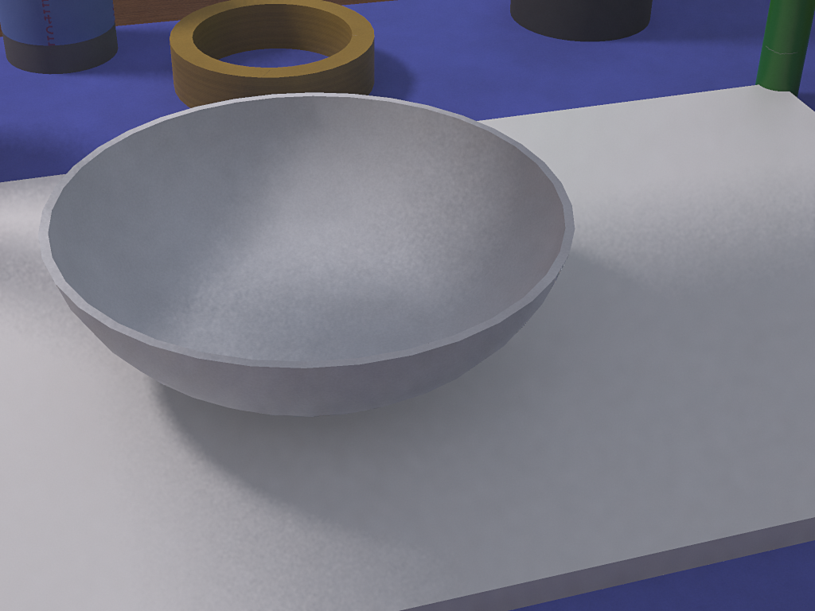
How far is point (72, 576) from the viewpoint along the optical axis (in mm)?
361

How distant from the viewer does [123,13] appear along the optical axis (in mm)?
2258

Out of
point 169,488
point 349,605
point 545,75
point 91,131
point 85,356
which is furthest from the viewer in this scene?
point 545,75

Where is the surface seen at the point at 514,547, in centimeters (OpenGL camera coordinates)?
(3.0, -6.8, -37.2)

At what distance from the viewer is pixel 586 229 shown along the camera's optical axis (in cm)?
51.5

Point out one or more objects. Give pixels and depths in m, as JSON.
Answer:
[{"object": "bowl", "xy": [307, 249], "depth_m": 0.490}]

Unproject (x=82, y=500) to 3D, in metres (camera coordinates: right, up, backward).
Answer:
(-0.095, -0.057, -0.385)

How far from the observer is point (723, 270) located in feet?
1.616

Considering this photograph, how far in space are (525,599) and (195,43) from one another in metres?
0.367

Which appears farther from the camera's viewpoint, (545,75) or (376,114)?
(545,75)

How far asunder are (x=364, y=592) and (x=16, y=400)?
13.9 cm

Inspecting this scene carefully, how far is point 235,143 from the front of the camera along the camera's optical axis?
49.2 cm

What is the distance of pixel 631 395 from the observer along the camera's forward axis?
43.0cm

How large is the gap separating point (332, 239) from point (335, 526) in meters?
0.144

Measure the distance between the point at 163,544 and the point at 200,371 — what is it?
51 millimetres

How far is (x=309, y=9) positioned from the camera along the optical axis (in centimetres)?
66.0

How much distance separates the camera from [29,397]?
1.391ft

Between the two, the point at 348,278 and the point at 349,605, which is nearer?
the point at 349,605
